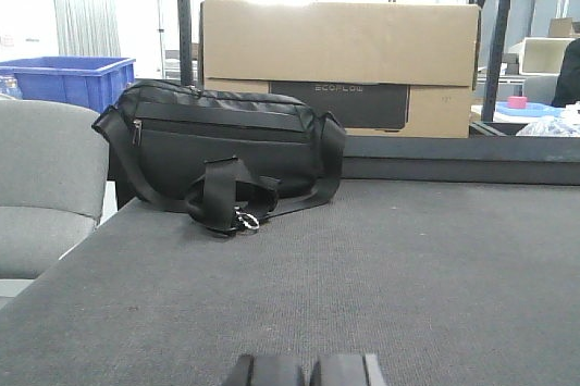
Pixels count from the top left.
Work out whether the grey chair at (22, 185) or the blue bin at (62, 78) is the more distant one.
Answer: It would be the blue bin.
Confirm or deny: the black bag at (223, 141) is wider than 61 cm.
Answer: No.
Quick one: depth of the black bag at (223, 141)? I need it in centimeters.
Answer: That's 76.0 cm.
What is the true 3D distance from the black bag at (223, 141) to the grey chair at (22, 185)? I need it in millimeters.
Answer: Straight line: 616 mm.
